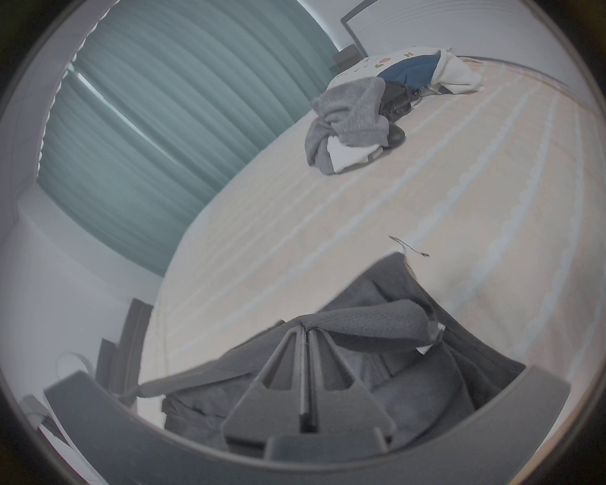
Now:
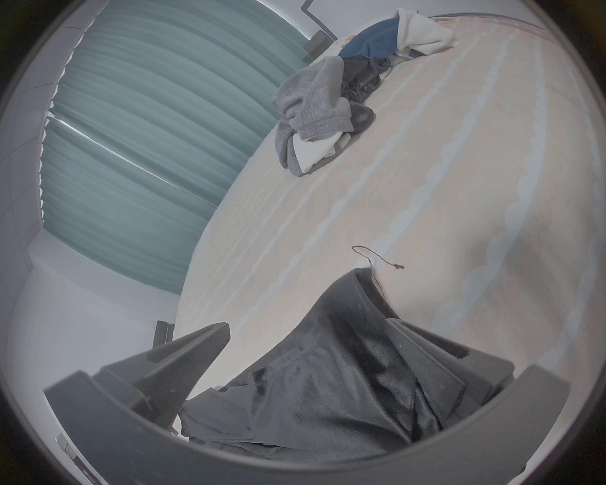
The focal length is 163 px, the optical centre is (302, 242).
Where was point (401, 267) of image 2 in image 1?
[427, 255]
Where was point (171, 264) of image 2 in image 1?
[158, 242]
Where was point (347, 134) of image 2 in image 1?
[381, 148]
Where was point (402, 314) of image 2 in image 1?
[428, 289]
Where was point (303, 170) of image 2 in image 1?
[335, 169]
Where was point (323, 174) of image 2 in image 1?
[354, 176]
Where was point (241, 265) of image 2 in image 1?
[255, 248]
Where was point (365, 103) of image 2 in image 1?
[397, 125]
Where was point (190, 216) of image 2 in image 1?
[187, 197]
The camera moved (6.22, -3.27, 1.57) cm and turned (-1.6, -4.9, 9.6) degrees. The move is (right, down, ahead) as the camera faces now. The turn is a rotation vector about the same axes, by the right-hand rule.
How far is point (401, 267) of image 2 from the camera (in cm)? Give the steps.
Same point in image 1: (427, 255)
Lens distortion: too large to triangulate
Estimated depth ≈ 11.6 cm
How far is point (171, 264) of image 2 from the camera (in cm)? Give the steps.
Same point in image 1: (158, 242)
Lens distortion: too large to triangulate
Estimated depth ≈ 173.5 cm
